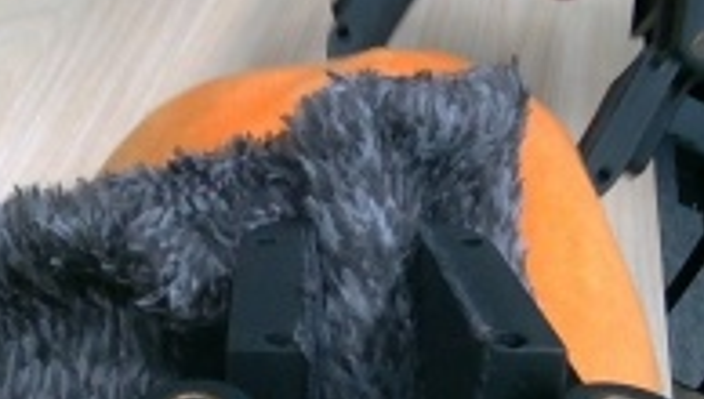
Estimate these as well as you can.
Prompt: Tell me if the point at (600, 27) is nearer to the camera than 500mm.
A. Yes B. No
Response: A.

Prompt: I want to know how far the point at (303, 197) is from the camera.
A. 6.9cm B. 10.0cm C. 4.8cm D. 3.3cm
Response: B.

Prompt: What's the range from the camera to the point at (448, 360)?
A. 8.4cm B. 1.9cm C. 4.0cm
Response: A.

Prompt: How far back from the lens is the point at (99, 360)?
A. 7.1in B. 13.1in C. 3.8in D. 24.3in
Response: C.

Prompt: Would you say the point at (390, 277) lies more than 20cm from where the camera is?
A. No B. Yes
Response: A.

